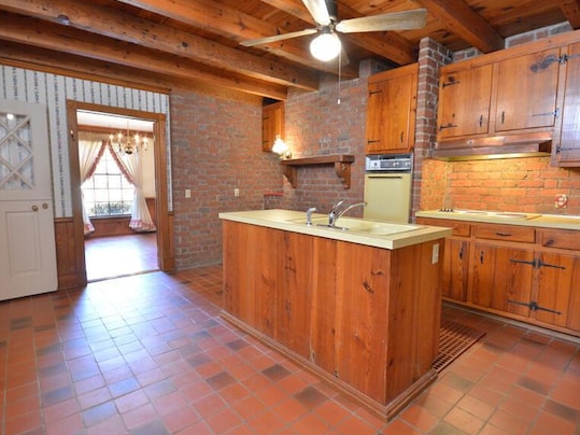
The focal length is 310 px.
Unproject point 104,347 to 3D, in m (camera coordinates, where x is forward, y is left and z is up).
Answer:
(2.36, 1.42, -0.99)

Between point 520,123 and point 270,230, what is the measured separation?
246cm

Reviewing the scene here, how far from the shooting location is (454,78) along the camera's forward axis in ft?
10.6

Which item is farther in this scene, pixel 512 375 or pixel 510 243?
pixel 510 243

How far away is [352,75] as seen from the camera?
3.92 m

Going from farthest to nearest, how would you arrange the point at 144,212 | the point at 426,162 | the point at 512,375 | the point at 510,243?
the point at 144,212, the point at 426,162, the point at 510,243, the point at 512,375

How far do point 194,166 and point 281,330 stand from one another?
2.95 m

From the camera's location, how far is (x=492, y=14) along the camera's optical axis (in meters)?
2.80

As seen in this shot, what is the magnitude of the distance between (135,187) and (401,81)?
650 centimetres

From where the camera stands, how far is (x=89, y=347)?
2350 millimetres

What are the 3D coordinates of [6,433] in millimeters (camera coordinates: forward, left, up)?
(1533, 1422, -1083)

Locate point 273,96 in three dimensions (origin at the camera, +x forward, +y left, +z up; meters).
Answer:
(4.77, 0.26, 1.87)

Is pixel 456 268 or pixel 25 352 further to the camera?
pixel 456 268

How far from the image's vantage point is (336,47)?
2.11 m

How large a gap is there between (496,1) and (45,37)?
4001mm

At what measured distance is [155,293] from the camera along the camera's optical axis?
137 inches

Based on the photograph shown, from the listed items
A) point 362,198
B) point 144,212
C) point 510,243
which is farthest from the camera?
point 144,212

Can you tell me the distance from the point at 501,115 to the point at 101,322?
413cm

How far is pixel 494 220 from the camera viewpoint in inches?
111

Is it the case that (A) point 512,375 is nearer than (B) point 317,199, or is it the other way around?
(A) point 512,375

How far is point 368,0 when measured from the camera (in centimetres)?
258

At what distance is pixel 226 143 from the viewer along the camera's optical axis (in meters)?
4.75

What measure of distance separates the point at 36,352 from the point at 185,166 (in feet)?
8.99
